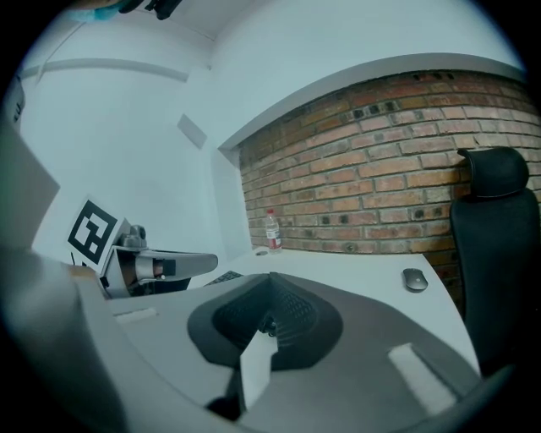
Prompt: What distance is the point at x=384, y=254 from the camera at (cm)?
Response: 40.1 centimeters

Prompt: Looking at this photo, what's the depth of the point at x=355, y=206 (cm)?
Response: 46.4 centimeters

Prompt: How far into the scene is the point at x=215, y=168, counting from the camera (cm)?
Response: 76.7 centimeters

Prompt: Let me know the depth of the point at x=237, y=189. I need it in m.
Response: 0.865 meters

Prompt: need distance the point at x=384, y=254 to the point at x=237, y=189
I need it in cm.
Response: 89.3 centimeters

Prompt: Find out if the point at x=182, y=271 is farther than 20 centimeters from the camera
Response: no

